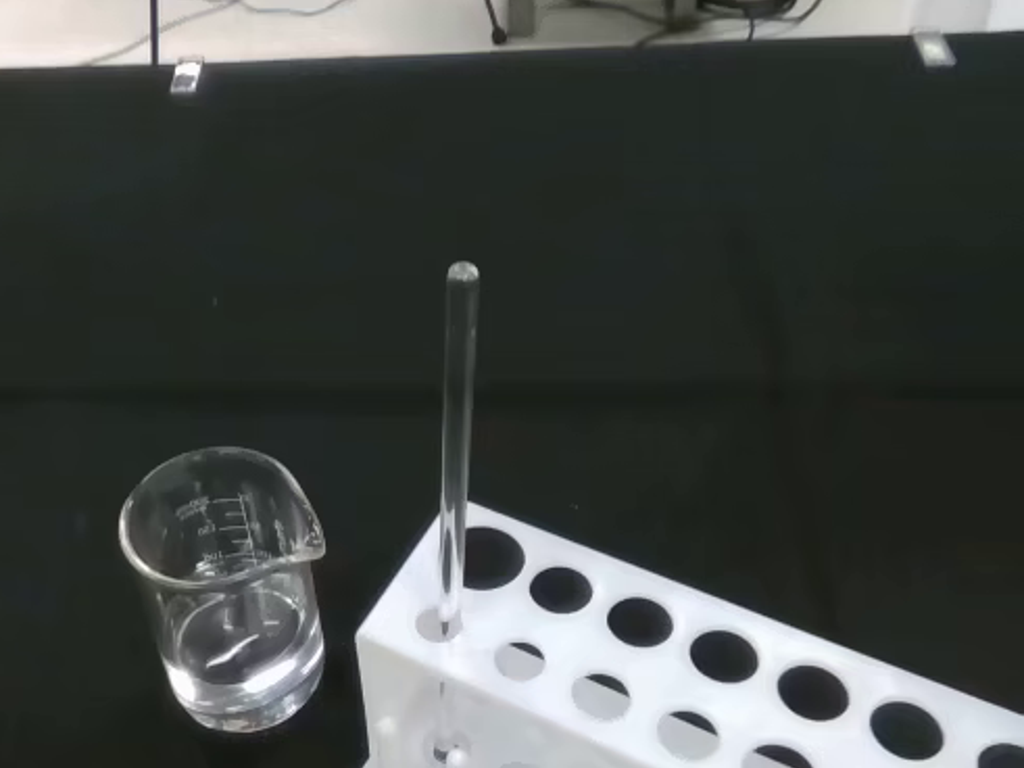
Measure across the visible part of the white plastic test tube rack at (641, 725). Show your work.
Actual size: about 19.1 cm
Opposite edges: (363, 690), (949, 690)
Size in pixels = 949 - 363 = 586 px
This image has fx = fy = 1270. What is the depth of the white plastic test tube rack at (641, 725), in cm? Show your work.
Distance from the camera = focal length * actual size / size in pixels = 1270 * 19.1 / 586 = 41.4 cm
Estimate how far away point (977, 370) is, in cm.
62.7
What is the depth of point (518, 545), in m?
0.458
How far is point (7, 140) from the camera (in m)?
0.850
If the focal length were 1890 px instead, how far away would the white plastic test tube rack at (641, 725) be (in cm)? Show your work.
Distance from the camera = focal length * actual size / size in pixels = 1890 * 19.1 / 586 = 61.6 cm
